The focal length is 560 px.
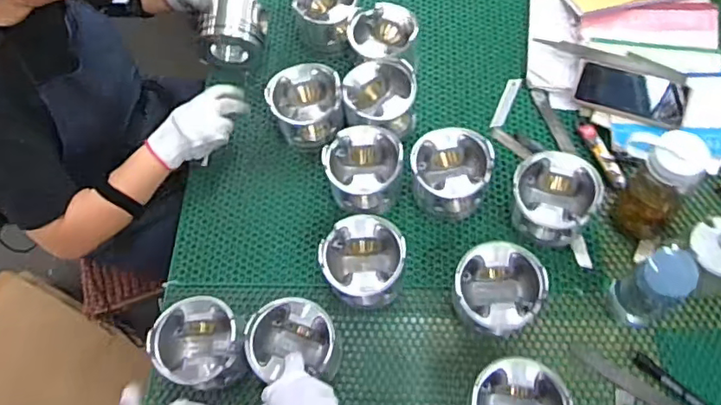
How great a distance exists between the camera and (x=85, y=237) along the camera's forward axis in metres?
0.826

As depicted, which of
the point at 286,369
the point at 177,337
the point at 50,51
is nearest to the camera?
the point at 286,369

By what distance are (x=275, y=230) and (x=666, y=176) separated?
54.9 cm

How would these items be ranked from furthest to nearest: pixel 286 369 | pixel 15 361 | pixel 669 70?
pixel 15 361
pixel 669 70
pixel 286 369

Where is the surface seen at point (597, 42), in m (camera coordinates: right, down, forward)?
(0.399, -0.268, 0.939)

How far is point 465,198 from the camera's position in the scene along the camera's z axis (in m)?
0.806

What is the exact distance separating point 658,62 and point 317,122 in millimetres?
573

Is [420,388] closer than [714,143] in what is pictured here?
Yes

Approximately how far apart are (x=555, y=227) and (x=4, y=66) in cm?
79.8

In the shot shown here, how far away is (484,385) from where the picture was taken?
709mm

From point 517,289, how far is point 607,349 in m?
0.157

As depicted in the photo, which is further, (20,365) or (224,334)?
(20,365)

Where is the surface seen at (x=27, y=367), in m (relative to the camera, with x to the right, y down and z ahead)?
(-0.781, 0.387, 1.315)

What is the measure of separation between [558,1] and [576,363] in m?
0.627

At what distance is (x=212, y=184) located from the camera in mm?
918

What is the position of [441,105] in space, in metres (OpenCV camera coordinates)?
(0.139, -0.166, 0.957)

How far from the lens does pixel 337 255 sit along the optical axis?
779 mm

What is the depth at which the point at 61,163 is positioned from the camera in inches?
33.64

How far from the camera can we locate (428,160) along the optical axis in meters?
0.830

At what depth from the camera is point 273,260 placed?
85.5 cm

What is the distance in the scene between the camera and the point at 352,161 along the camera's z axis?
2.798 ft

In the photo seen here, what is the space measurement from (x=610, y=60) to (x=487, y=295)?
0.468 meters
